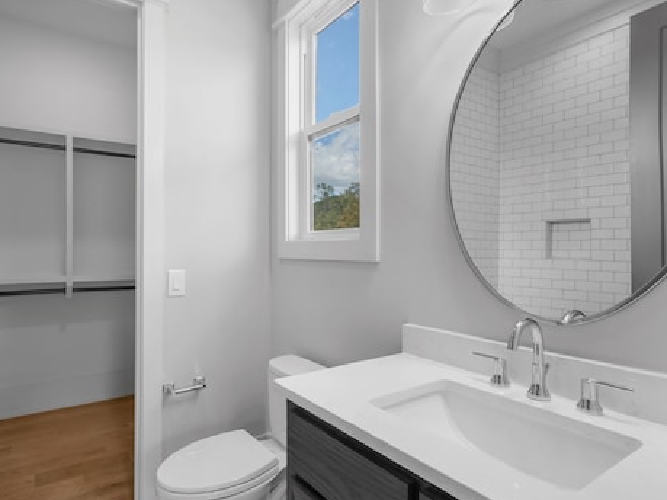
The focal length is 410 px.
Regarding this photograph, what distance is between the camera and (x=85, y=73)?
277 centimetres

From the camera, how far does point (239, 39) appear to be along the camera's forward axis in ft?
6.66

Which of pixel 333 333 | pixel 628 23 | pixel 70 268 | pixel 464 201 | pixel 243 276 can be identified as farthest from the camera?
pixel 70 268

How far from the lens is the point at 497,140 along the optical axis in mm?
1189

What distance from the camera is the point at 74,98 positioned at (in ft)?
8.93

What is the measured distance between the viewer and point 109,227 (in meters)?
2.87

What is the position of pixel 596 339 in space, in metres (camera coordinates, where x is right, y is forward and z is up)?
(0.58, 0.99, -0.20)

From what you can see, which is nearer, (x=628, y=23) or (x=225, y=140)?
(x=628, y=23)

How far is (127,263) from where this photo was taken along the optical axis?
2.94 meters

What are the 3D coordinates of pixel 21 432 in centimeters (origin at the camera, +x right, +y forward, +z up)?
(-198, 229, -116)

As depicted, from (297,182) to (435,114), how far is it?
33.6 inches

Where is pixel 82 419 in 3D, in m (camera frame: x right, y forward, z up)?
(-1.73, 2.54, -1.16)

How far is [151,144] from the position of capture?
5.58 feet

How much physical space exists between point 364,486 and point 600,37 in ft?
3.58

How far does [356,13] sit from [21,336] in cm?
285

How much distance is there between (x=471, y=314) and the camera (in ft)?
4.02

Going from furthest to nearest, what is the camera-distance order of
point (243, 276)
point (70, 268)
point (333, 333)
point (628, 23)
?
1. point (70, 268)
2. point (243, 276)
3. point (333, 333)
4. point (628, 23)

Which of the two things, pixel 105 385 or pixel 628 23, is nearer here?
pixel 628 23

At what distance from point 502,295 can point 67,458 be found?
7.78 feet

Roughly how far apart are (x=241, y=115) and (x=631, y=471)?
1.92m

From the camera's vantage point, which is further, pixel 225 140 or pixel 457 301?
pixel 225 140

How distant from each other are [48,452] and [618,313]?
2718 millimetres

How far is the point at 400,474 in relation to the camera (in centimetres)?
72
